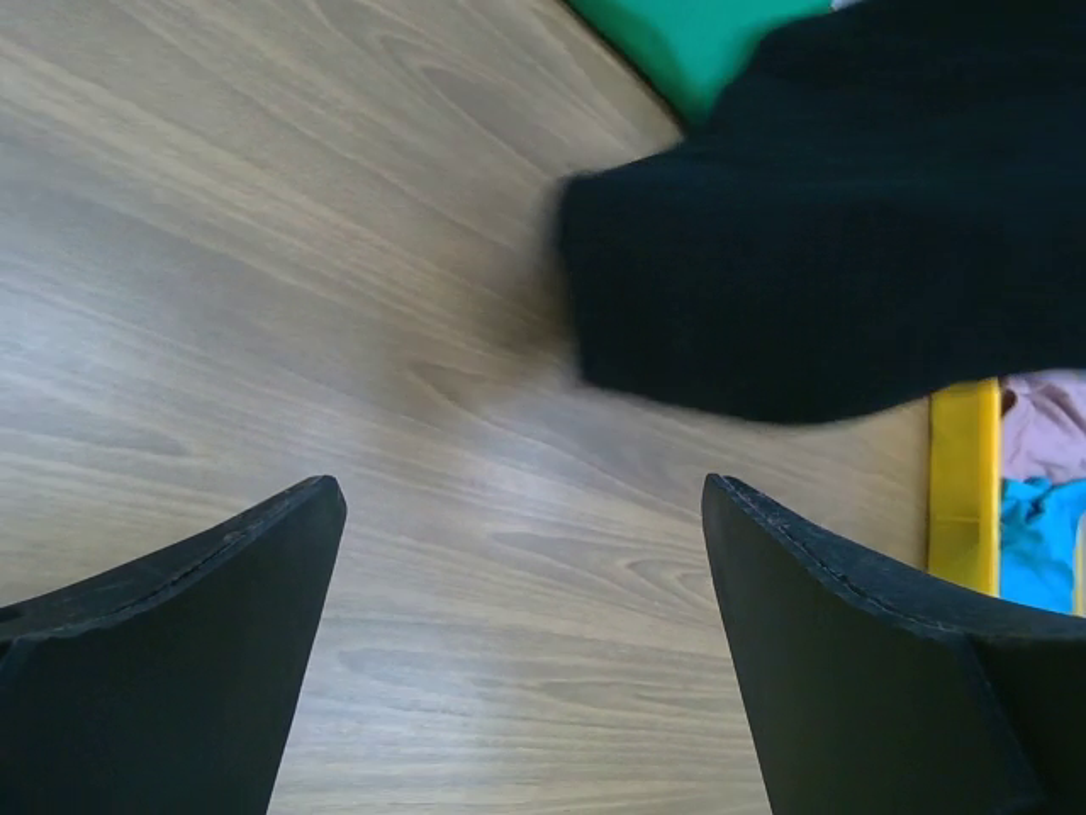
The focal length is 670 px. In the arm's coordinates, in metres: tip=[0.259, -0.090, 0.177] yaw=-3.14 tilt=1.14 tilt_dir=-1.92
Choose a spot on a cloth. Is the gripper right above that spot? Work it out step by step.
Cloth: pixel (861, 245)
Where the gripper would land: (296, 497)
Error right in the picture ≈ 0.112 m
Error up in the picture ≈ 0.076 m
Picture right, in the arm's axes = (cos(yaw), sin(yaw)) = (cos(-3.14), sin(-3.14)) = (-1.000, -0.002)
Picture up, in the arm's axes = (-sin(yaw), cos(yaw)) = (0.002, -1.000)
Move = error right · picture right + error up · picture up = 0.112 · (-1.000, -0.002) + 0.076 · (0.002, -1.000) = (-0.112, -0.076) m
Target = tip + move = (0.259, -0.090) + (-0.112, -0.076) = (0.147, -0.166) m
Length of the move = √((-0.112)² + (-0.076)²) = 0.135 m
Lined up (within 0.02 m)? 0.135 ≥ 0.02, so no
